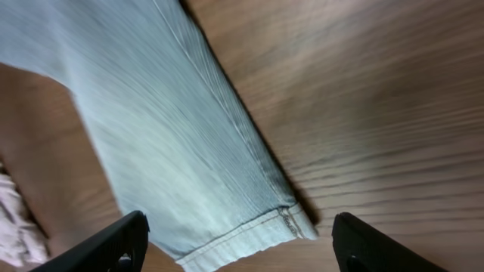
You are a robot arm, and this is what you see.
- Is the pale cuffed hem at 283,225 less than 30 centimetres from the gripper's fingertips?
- Yep
